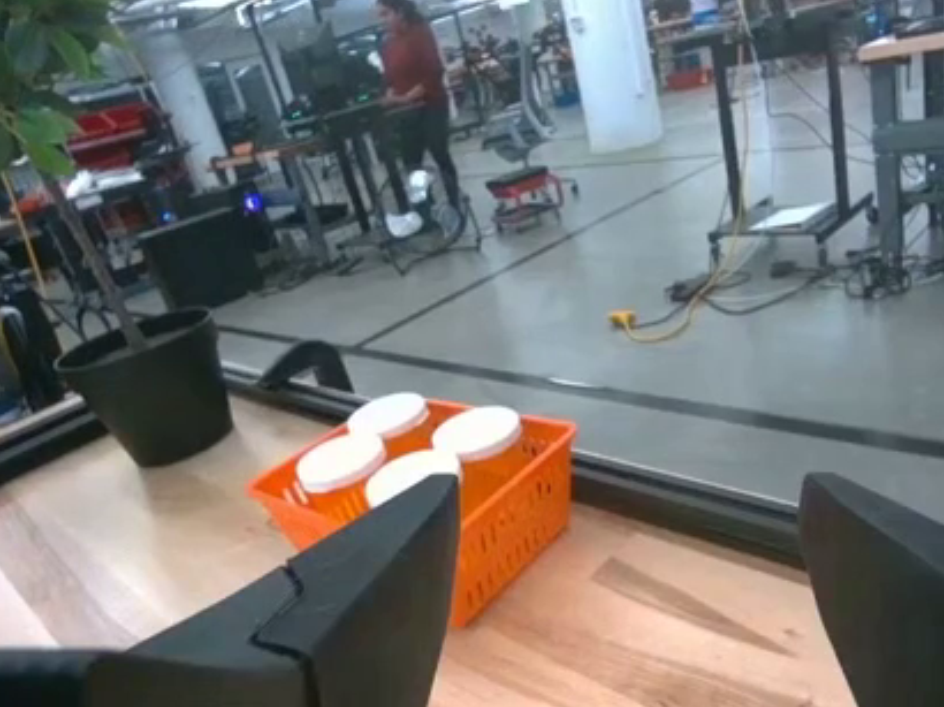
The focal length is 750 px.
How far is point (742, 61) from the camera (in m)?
2.92
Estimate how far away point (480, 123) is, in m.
5.21
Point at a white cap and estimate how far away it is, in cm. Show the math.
Pixel: (477, 434)
Edge pixels: (433, 441), (519, 427)
Size in the image = sqrt((519 - 433)^2 + (441 - 427)^2) = 87 px
Real size: about 4.5 cm
Distance = focal length * real size / size in the image = 750 * 4.5 / 87 = 38.8 cm
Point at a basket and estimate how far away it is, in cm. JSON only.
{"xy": [514, 526], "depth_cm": 35.4}
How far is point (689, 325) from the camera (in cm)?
279.9
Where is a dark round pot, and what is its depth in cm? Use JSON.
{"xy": [155, 392], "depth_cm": 57.3}
